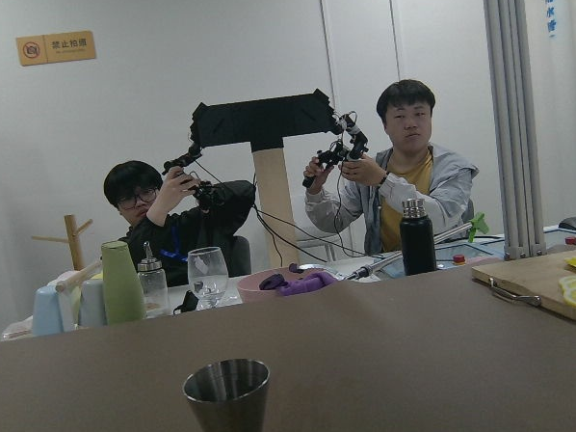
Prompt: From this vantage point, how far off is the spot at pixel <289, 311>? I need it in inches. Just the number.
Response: 28.1

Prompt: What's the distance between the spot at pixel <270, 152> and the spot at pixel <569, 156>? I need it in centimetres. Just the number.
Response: 204.3

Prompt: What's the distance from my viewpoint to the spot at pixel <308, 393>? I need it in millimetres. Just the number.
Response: 449

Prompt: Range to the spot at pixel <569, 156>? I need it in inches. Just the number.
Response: 100.0

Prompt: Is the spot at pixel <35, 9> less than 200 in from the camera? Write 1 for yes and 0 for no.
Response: 1

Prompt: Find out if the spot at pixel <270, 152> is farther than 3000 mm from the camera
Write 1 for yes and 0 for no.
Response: 0

